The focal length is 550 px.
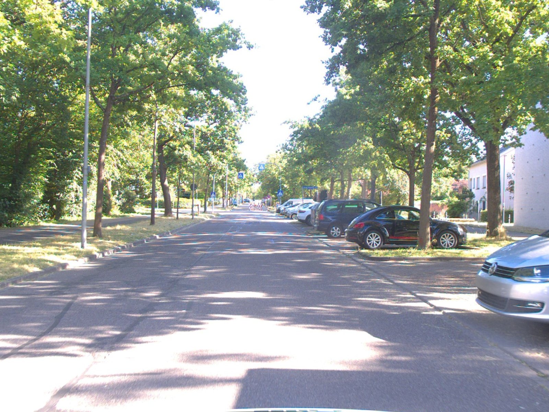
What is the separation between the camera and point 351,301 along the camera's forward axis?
8792mm

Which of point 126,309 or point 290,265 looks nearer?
point 126,309

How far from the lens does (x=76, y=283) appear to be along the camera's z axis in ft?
35.6

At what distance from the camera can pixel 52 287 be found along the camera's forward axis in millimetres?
10366

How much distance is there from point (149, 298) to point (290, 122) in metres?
21.6

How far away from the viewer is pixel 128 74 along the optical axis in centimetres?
2108

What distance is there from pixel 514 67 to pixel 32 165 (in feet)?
75.2

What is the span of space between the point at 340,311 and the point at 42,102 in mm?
18839

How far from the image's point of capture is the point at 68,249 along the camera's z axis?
16.3 meters

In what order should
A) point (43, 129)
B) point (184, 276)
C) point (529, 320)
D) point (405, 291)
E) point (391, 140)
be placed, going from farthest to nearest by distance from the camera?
point (391, 140) → point (43, 129) → point (184, 276) → point (405, 291) → point (529, 320)

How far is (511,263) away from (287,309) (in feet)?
10.1

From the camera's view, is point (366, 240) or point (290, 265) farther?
point (366, 240)

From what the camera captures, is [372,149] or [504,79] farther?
[372,149]

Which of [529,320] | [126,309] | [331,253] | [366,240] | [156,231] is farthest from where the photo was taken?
[156,231]

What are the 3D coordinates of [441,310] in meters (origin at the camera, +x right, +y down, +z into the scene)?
(2.45, 1.46, 8.16)

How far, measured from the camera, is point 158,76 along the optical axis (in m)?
21.4

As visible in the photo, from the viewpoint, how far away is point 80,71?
61.8 feet

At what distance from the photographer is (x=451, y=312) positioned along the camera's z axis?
7945 mm

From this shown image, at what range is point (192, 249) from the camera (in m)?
18.4

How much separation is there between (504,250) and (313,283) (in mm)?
4383

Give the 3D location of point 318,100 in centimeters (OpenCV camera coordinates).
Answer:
(249, -575, 3162)

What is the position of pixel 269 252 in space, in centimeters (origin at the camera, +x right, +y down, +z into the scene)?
(-15, 138, 1711)

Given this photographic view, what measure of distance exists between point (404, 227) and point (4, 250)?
40.8 ft
